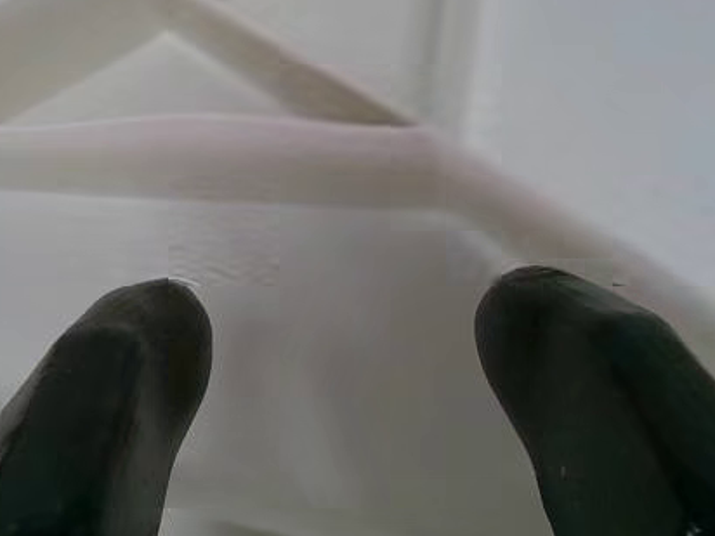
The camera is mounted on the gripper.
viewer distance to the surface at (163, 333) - 0.081 metres
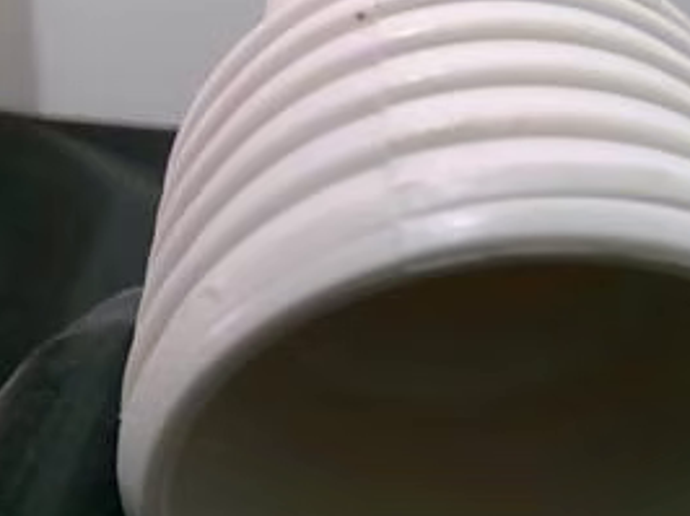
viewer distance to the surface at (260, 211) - 0.060 metres
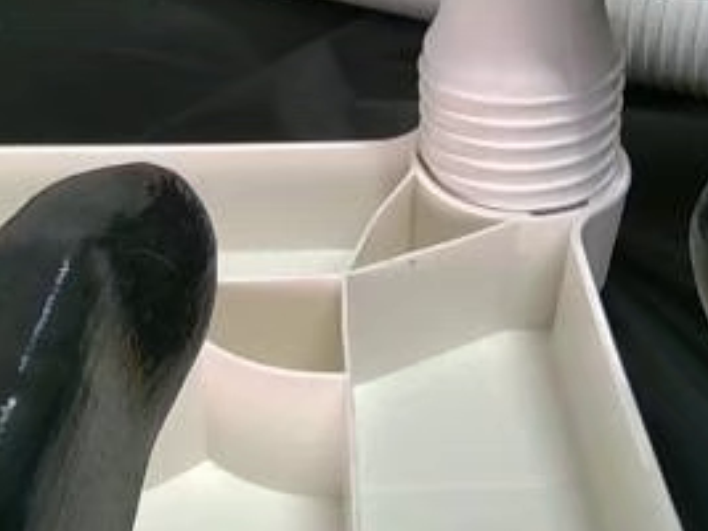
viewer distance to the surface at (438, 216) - 0.235 metres
